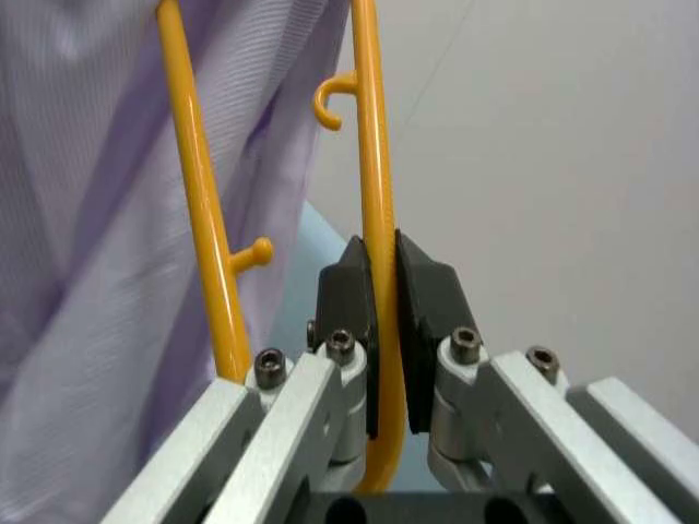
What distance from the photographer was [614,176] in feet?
1.879

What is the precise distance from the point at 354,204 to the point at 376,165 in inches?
23.89

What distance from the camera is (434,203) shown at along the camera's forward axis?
0.671 m

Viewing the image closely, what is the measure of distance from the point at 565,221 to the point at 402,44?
38.3 centimetres

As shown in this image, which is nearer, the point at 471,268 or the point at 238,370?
the point at 238,370

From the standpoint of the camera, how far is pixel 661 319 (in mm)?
541

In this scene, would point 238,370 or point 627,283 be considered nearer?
point 238,370

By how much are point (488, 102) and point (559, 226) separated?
0.669 ft

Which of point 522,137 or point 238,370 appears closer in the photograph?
point 238,370

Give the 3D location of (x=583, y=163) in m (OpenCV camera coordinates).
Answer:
(0.389, -0.122, 0.589)

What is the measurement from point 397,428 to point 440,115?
2.053ft

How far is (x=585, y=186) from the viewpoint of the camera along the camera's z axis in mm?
586

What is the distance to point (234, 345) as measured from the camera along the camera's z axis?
0.381 feet

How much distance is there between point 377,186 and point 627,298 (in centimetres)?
60.7

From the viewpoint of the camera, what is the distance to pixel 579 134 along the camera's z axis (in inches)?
23.35

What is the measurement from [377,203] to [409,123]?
1.971 ft

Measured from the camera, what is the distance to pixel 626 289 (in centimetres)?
56.0

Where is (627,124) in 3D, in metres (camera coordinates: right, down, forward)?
(0.446, -0.163, 0.570)

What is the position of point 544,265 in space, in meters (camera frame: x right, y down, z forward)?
(0.332, 0.005, 0.603)

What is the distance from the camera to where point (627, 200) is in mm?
565

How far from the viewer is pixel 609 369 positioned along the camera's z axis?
1.835ft
